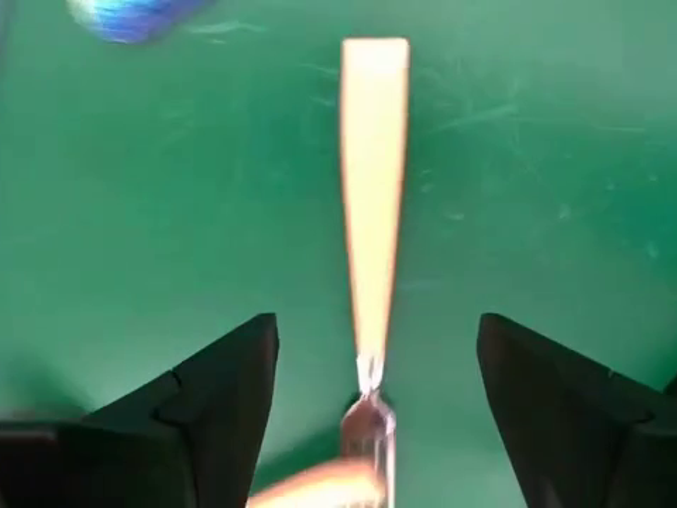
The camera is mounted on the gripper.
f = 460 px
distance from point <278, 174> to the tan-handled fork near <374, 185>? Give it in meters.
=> 0.03 m
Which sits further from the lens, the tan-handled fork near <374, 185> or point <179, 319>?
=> point <179, 319>
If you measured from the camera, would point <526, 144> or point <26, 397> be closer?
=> point <526, 144>
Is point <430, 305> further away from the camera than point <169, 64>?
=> yes
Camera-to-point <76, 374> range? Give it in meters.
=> 0.19 m
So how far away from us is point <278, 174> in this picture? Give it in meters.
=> 0.16 m
